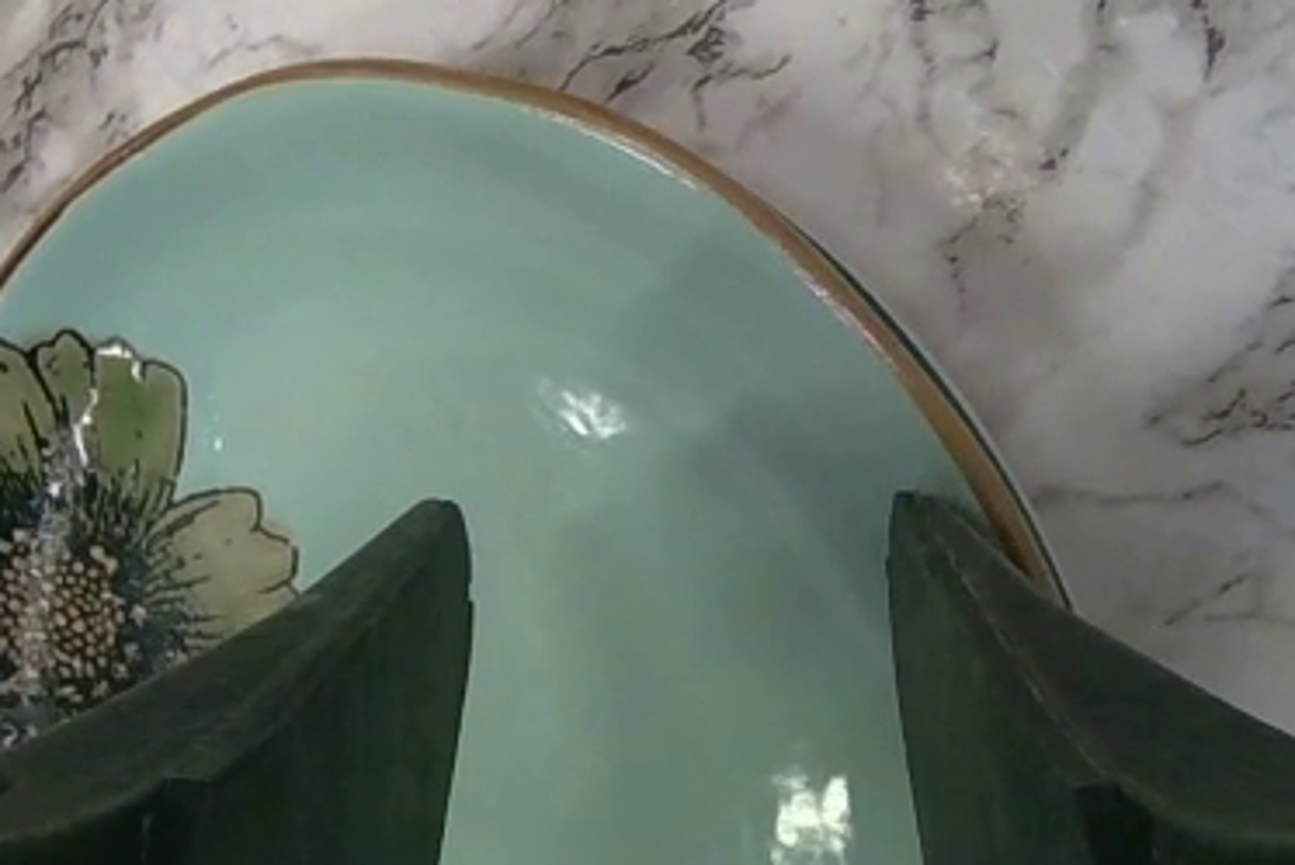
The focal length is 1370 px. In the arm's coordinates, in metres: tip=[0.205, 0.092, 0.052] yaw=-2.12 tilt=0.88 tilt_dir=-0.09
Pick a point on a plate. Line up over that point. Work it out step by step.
Plate: pixel (355, 293)
Spot straight below the gripper: (768, 495)
Error right in the picture ≈ -0.063 m
Error up in the picture ≈ 0.024 m
Picture right, in the arm's axes = (cos(yaw), sin(yaw)) = (cos(-2.12), sin(-2.12)) = (-0.522, -0.853)
Picture up, in the arm's axes = (-sin(yaw), cos(yaw)) = (0.853, -0.522)
Move = error right × picture right + error up × picture up = -0.063 × (-0.522, -0.853) + 0.024 × (0.853, -0.522) = (0.053, 0.041) m
Target = tip + move = (0.205, 0.092) + (0.053, 0.041) = (0.258, 0.133) m
Distance to move = √(0.053² + 0.041²) = 0.067 m
Lined up already (within 0.02 m)? 0.067 ≥ 0.02, so no
